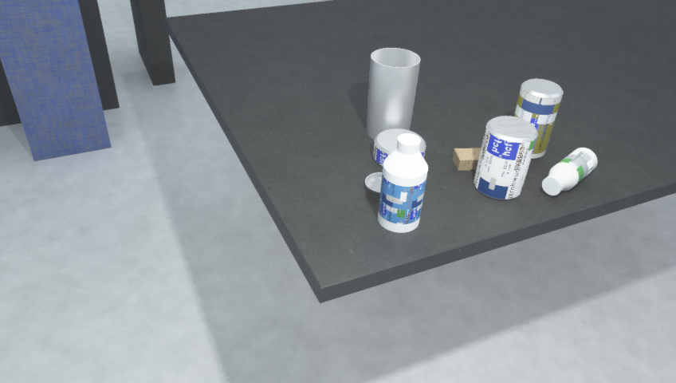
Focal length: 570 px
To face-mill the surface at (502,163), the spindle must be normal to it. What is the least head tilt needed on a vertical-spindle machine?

90 degrees

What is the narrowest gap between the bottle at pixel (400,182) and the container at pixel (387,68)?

17.9 centimeters

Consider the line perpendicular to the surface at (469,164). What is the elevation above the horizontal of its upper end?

0 degrees

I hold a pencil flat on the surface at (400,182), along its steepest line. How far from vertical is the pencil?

0 degrees

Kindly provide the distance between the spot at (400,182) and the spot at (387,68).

24.6 centimeters

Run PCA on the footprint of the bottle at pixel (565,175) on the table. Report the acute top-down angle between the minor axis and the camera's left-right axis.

43 degrees

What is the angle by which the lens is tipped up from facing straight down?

54 degrees

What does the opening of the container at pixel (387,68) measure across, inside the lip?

7.8 centimeters

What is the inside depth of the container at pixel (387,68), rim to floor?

13.9 centimeters

